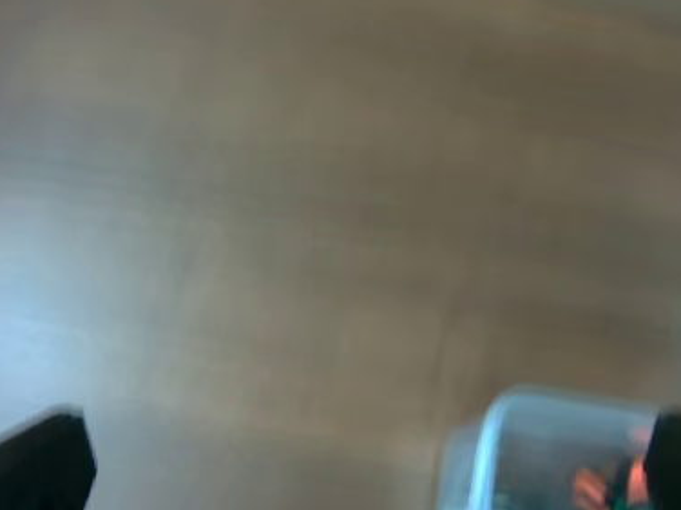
The 3D distance between the spot at pixel 93,407 and the spot at pixel 627,353 comes to 33.2 cm.
The 3D distance between the spot at pixel 665,176 and the spot at pixel 153,201 comes to 37.3 cm.
The 3D distance between the spot at pixel 250,413 and the spot at pixel 383,279 comes to 11.5 cm.
The photo places the spot at pixel 383,279 at a depth of 38.1 cm.
